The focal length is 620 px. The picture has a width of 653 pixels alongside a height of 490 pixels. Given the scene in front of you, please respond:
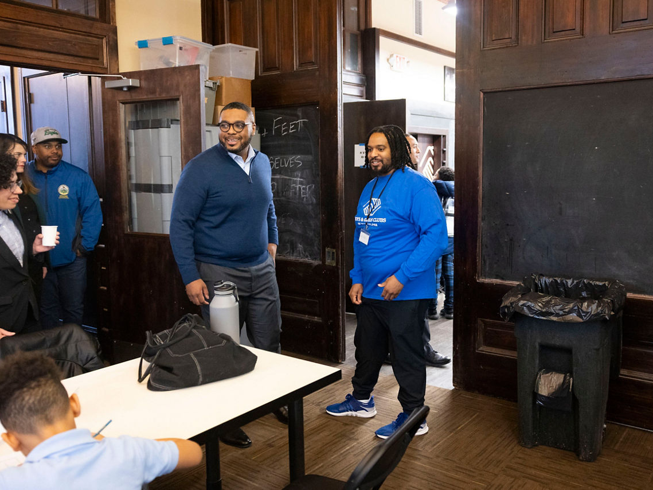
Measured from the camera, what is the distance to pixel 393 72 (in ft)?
23.0

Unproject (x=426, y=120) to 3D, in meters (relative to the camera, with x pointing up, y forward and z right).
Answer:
(1.37, 6.85, 1.10)

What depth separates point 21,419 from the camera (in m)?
1.14

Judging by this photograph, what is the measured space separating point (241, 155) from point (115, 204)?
1434mm

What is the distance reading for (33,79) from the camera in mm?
4853

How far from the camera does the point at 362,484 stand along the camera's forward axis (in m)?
1.27

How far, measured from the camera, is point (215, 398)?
5.76 ft

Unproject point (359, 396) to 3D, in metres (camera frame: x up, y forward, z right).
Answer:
(-0.79, 3.22, 0.17)

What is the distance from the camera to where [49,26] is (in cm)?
366

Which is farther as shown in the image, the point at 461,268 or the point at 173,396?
the point at 461,268

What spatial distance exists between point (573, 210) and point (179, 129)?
7.58 ft

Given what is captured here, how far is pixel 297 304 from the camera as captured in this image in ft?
14.2

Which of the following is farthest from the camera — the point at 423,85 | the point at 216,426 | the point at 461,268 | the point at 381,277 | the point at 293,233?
the point at 423,85

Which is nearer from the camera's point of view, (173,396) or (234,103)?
(173,396)

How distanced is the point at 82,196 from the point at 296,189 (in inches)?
55.4

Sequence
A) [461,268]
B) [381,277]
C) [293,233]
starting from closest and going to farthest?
[381,277], [461,268], [293,233]

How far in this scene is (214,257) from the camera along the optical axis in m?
3.01

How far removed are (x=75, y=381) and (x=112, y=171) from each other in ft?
7.91

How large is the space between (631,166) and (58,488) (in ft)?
9.29

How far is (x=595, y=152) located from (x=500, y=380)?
1.32 metres

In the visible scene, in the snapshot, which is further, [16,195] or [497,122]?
[497,122]

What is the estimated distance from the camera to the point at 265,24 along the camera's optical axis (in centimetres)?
427

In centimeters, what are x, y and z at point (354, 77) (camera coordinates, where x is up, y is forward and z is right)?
(167, 620, 28)
